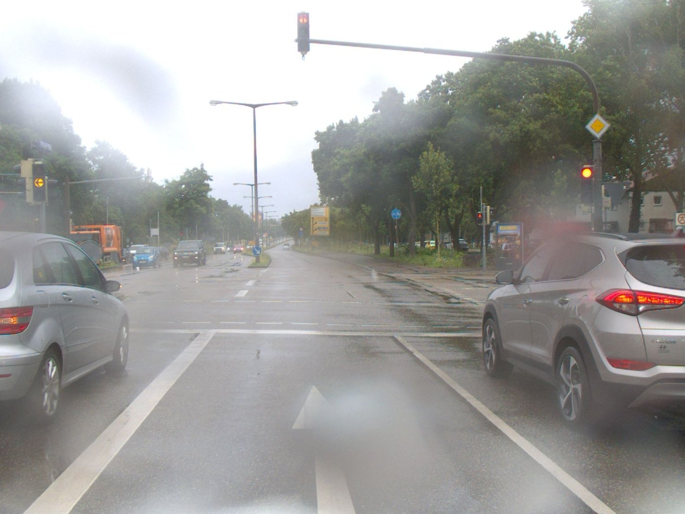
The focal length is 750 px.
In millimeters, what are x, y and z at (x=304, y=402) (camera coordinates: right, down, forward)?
(-366, 1347, 7251)

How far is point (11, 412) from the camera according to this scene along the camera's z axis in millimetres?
5640

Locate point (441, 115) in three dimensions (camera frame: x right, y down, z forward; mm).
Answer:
(6880, -9355, 51972)

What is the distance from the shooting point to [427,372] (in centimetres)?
936

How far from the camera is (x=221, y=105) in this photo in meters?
46.8

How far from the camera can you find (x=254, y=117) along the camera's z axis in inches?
1855

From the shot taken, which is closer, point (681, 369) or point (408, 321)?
point (681, 369)

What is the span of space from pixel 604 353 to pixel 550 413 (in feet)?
2.00

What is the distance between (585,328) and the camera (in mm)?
6125

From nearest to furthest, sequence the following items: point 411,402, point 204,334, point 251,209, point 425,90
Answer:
1. point 411,402
2. point 204,334
3. point 251,209
4. point 425,90

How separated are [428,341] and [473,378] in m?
3.65

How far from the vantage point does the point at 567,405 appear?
5735 millimetres

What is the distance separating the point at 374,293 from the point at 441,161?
81.5 feet

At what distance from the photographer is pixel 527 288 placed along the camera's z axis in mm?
7908

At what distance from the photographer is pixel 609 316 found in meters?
5.77

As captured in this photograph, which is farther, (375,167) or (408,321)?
(375,167)

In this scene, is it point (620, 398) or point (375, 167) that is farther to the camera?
point (375, 167)

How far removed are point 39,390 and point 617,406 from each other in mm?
4408

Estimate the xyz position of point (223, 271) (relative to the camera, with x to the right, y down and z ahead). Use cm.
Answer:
(-755, 85, 4689)

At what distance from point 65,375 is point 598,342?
4.43m

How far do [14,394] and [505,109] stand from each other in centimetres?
4883

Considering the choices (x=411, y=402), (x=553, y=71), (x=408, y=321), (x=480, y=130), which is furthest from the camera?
(x=480, y=130)

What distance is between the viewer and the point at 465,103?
52346mm
